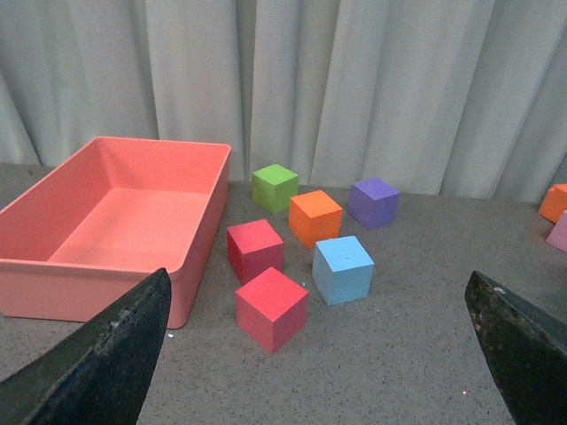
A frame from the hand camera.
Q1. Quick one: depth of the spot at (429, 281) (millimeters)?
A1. 512 millimeters

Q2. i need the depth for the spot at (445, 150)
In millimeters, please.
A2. 679 millimeters

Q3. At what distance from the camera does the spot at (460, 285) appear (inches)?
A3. 20.0 inches

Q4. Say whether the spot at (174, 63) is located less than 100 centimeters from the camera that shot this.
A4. Yes

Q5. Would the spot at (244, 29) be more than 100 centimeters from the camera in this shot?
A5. No

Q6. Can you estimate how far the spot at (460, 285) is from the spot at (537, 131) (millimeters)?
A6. 382 millimeters

